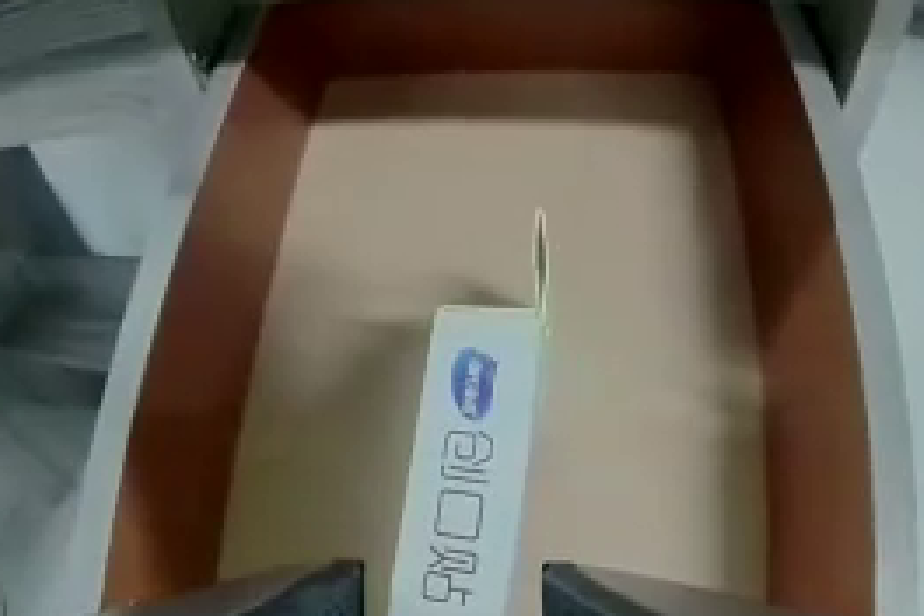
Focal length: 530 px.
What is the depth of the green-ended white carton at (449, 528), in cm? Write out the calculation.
Actual span ≈ 2.5 cm
Opposite edges: (399, 520), (520, 540)
Apparent span = √((520 − 399)² + (540 − 520)²) = 123 px
Distance from the camera = focal length × actual span / apparent span = 530 × 2.5 / 123 = 10.8 cm
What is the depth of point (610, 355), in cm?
16.6
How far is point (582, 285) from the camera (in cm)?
17.6
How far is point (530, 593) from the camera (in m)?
0.14
